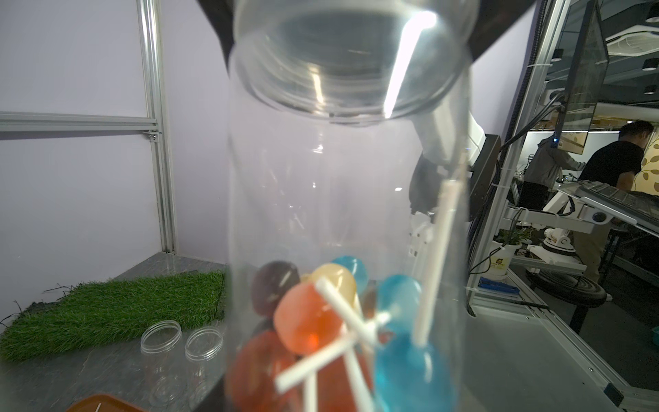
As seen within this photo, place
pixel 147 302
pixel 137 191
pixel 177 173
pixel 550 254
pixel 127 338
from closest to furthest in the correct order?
pixel 127 338 < pixel 147 302 < pixel 137 191 < pixel 177 173 < pixel 550 254

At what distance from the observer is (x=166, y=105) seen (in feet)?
2.367

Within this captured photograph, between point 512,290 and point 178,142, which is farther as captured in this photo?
point 512,290

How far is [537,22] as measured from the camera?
0.514 metres

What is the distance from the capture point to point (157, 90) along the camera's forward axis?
69.2 centimetres

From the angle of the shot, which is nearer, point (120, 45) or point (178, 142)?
point (120, 45)

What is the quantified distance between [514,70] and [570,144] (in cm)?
20.9

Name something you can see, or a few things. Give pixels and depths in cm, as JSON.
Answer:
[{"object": "grass mat", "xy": [107, 310], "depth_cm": 48.2}]

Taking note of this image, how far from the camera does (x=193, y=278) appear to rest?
0.605 m

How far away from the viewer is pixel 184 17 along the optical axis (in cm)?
63.8

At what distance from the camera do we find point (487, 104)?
59.2 cm

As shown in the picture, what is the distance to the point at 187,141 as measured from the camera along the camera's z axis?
2.420 ft

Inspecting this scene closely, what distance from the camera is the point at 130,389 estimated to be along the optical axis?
0.393 m

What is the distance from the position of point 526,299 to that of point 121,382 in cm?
108.5

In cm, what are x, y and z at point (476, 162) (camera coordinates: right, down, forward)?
(20.7, -5.5, 33.4)

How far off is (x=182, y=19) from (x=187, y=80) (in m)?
0.146

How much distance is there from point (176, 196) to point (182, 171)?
9.2 cm

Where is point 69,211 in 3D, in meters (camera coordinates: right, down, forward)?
(-0.614, 0.017, 0.538)
